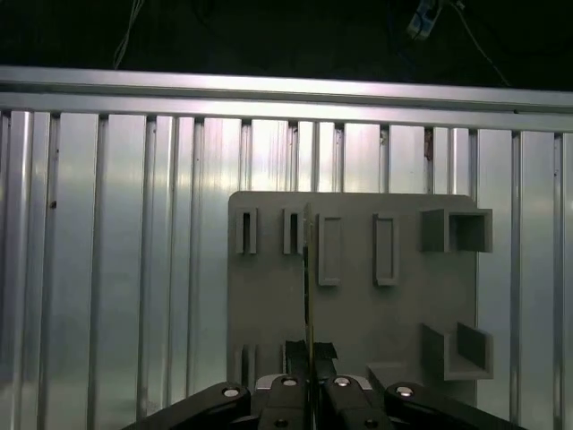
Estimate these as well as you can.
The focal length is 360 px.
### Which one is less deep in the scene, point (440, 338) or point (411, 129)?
Point (440, 338).

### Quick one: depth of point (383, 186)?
307 mm.

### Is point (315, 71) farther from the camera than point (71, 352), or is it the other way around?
Point (315, 71).

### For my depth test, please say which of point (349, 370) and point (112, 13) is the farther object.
Point (112, 13).

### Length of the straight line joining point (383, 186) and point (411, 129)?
56 mm.

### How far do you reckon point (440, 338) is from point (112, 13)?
1325 mm.

